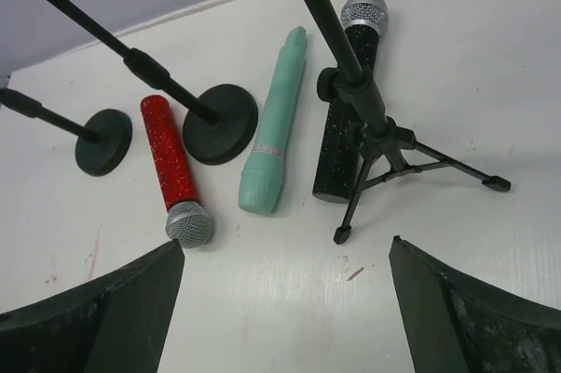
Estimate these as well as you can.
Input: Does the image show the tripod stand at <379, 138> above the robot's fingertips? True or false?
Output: True.
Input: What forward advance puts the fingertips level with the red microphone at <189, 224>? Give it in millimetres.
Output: 157 millimetres forward.
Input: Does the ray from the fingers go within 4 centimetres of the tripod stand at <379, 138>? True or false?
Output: false
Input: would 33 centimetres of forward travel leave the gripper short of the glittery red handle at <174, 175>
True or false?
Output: false
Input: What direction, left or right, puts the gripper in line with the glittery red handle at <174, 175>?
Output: From what I can see, left.
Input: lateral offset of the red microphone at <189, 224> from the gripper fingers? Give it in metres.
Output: Around 0.11 metres left.
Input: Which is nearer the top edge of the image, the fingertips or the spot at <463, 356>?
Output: The fingertips are nearer the top of the image than the spot at <463, 356>.
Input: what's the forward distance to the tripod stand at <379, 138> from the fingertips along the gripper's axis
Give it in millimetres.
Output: Close to 131 millimetres.
